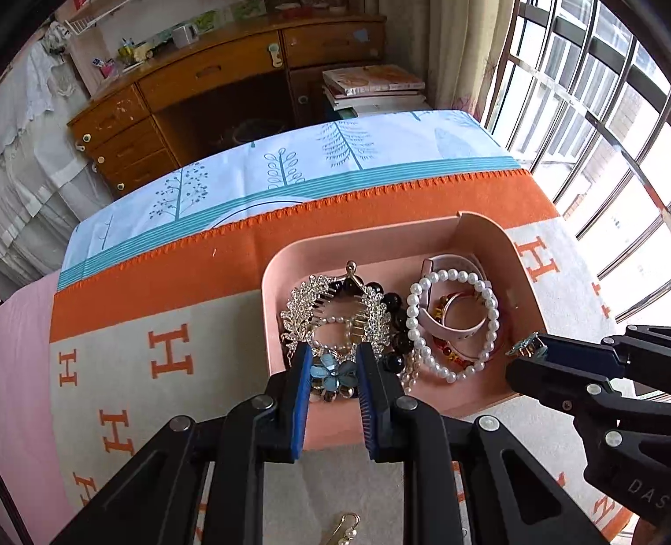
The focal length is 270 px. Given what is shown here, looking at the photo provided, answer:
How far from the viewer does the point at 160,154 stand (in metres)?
0.816

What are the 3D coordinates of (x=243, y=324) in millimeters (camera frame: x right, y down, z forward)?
(-71, 40, 199)

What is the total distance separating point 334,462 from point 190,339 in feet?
0.479

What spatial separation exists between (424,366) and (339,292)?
8.2 cm

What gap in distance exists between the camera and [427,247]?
0.679ft

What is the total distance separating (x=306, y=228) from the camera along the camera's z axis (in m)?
0.236

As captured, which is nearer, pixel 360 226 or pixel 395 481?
pixel 395 481

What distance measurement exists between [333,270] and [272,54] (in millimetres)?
837

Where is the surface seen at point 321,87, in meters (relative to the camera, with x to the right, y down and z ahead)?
(-0.043, -0.634, 0.772)

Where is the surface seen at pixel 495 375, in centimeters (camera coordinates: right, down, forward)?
(12.0, 7.5, 16.5)

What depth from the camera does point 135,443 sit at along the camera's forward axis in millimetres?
150

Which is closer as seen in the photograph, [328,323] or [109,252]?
[328,323]

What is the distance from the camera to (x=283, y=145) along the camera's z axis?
0.303m

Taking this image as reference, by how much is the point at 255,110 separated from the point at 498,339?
1.190 meters

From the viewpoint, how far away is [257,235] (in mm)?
237

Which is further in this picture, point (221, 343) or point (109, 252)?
point (109, 252)

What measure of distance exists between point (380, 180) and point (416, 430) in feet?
0.797

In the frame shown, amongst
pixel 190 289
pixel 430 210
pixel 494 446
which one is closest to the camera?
pixel 494 446

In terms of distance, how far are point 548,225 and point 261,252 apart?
302mm

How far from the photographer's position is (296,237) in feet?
0.761

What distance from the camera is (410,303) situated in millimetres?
167

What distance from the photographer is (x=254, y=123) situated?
3.420 ft

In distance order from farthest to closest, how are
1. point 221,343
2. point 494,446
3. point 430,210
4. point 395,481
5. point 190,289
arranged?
point 430,210, point 190,289, point 221,343, point 395,481, point 494,446
